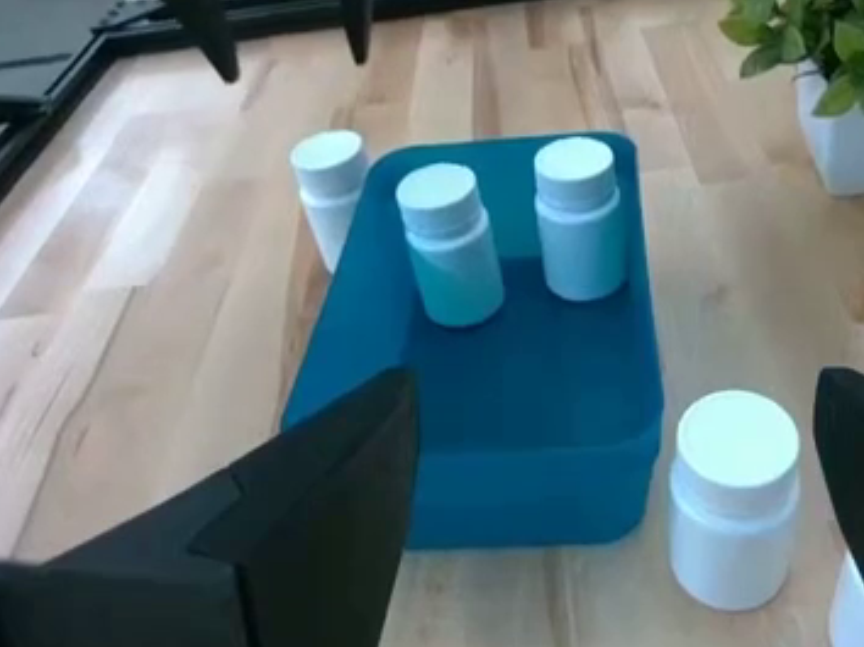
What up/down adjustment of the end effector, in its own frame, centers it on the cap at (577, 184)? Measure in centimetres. 2.8 down
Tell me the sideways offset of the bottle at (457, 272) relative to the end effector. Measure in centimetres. 5.3 left
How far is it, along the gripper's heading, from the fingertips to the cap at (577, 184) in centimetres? 24.0
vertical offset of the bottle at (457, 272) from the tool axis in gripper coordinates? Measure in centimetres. 6.9 down
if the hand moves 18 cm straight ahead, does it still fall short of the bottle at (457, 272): Yes.
